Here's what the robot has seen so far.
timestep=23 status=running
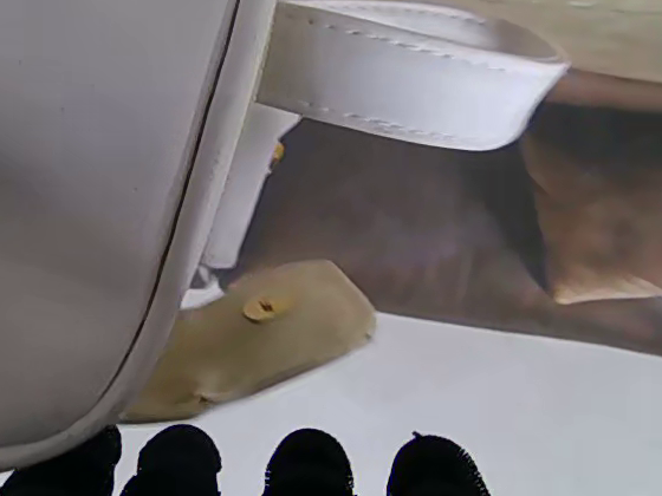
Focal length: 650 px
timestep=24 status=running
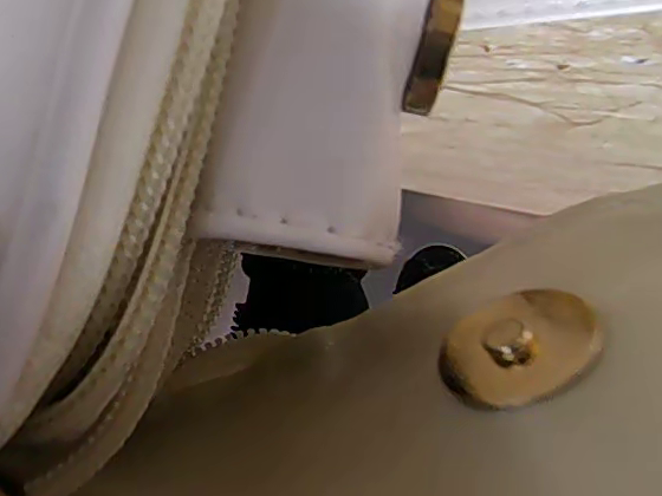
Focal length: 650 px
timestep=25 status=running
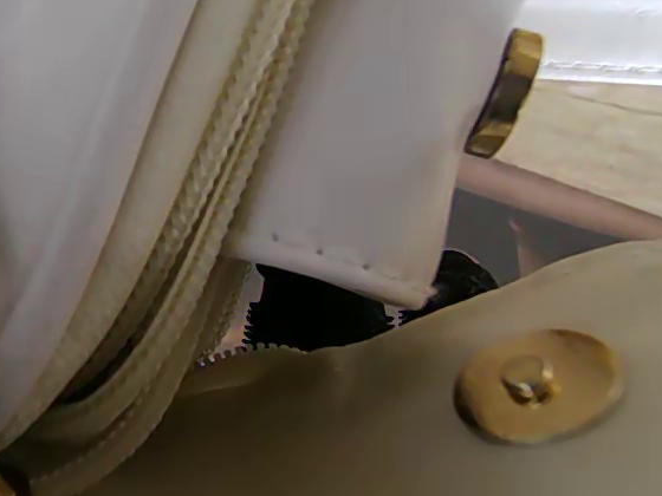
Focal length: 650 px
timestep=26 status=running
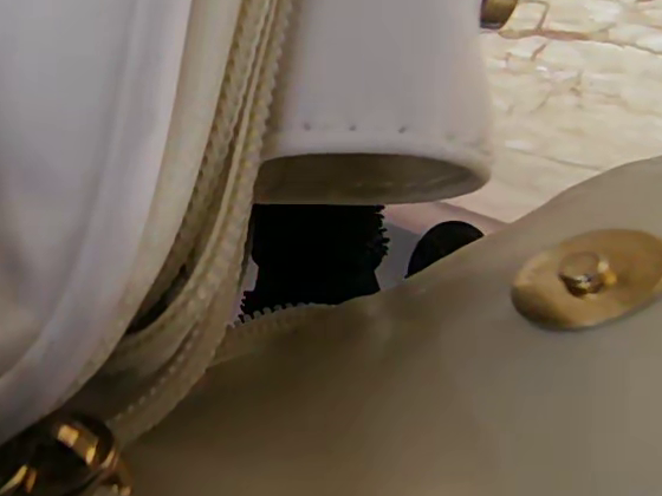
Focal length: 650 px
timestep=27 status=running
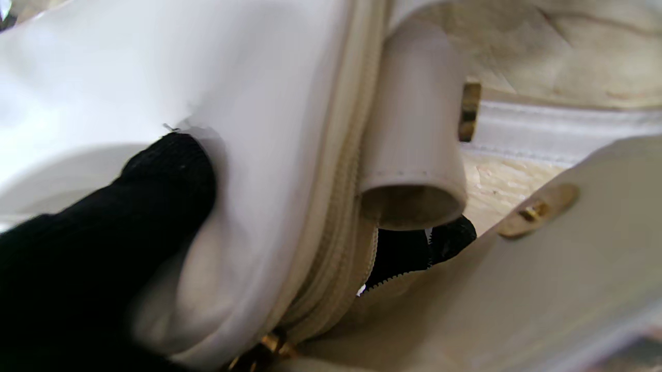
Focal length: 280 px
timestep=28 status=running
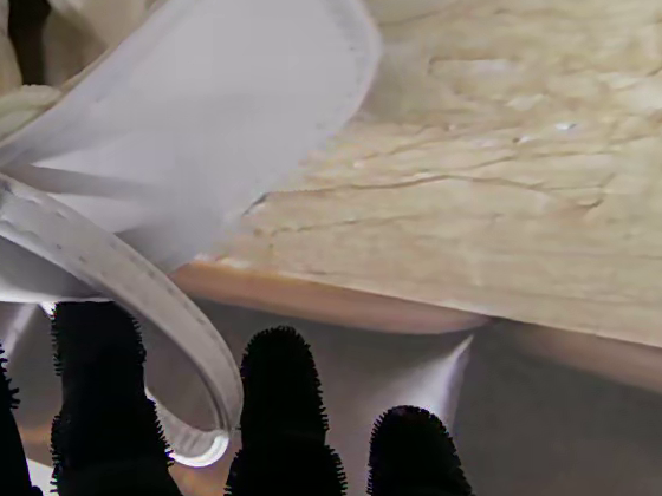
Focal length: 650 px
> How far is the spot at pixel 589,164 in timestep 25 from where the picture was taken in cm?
47.1 cm
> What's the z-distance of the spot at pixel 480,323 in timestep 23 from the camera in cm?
56.8 cm
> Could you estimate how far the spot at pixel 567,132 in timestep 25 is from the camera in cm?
41.6 cm
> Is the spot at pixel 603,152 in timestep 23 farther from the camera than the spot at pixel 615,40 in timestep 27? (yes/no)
yes
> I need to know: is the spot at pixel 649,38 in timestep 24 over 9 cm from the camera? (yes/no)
yes
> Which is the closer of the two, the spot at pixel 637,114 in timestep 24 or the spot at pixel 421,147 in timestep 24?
the spot at pixel 637,114 in timestep 24
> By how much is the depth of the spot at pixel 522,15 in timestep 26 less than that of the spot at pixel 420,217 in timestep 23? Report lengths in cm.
33.8 cm
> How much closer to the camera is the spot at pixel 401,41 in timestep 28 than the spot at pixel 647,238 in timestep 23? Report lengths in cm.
36.3 cm
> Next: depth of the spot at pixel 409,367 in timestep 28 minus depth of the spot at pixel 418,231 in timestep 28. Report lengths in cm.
12.7 cm
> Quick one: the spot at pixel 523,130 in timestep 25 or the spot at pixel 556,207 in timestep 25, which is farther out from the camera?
the spot at pixel 556,207 in timestep 25
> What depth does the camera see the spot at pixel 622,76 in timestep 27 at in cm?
8.1 cm
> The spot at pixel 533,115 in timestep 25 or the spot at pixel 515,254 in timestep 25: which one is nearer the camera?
the spot at pixel 533,115 in timestep 25
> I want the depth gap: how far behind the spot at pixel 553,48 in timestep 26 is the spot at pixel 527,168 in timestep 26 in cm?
15.1 cm
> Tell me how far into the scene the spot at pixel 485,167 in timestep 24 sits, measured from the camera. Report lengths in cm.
39.0 cm
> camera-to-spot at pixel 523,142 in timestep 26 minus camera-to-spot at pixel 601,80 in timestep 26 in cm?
8.8 cm
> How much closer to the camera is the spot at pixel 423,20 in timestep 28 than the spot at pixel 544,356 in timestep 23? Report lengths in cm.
36.2 cm
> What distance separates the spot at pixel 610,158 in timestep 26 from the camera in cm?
32.4 cm
